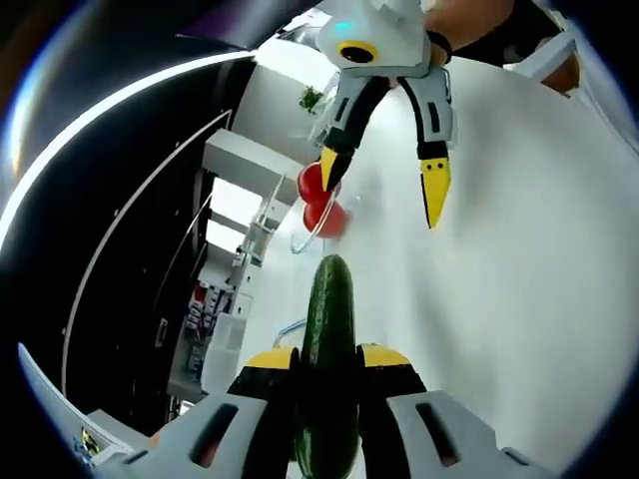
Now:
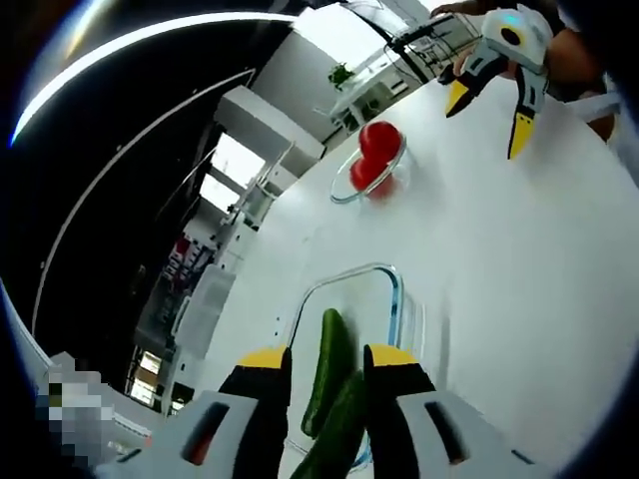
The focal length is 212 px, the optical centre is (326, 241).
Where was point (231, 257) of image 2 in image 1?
[245, 299]
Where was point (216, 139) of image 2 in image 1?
[210, 185]
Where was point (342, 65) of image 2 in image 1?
[310, 88]
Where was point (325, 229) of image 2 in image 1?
[302, 269]
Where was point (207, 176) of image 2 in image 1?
[209, 221]
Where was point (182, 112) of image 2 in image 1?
[170, 166]
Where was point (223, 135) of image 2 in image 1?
[216, 179]
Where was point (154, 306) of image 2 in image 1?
[183, 356]
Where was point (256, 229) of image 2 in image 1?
[260, 267]
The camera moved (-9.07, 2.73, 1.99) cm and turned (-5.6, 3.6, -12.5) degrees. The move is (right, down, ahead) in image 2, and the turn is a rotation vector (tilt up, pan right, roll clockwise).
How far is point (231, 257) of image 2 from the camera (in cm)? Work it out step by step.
Same point in image 1: (245, 299)
Lens distortion: too large to triangulate
Depth by eye ≈ 217.3 cm
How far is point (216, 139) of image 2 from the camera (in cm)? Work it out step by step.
Same point in image 1: (210, 185)
Lens distortion: too large to triangulate
Depth by eye ≈ 471.2 cm
